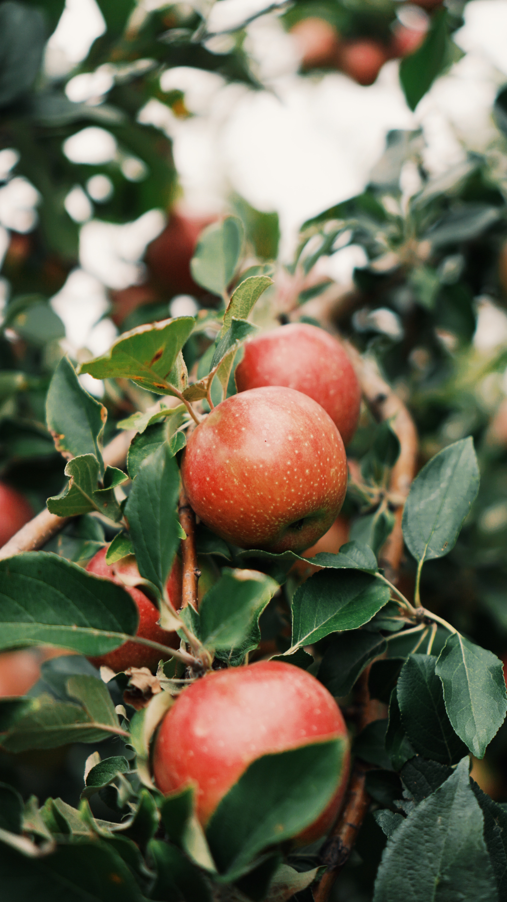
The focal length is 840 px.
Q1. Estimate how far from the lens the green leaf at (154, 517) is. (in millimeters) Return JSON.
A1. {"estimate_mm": 377}

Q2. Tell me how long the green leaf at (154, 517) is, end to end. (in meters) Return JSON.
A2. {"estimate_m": 0.067}

